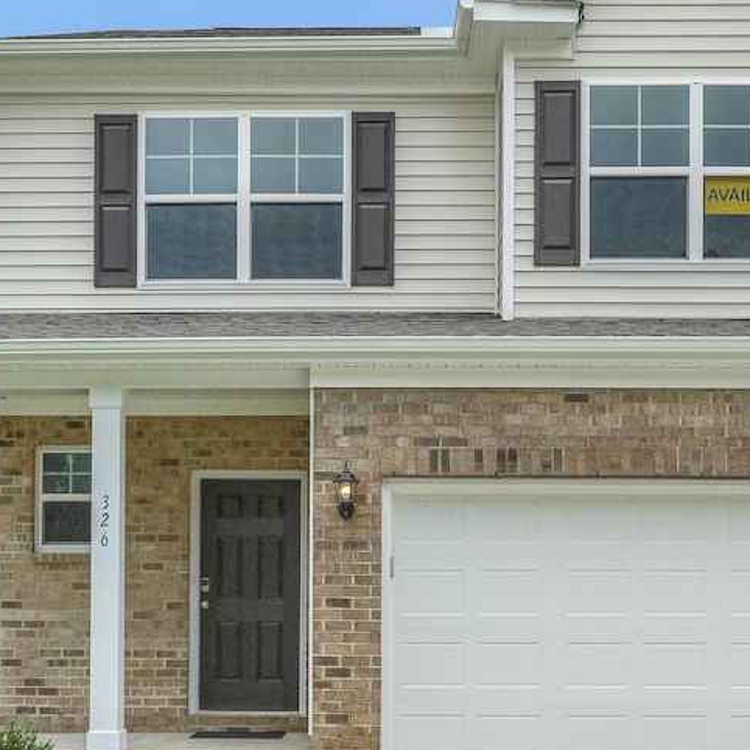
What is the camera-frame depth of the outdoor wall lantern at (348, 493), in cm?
942.2
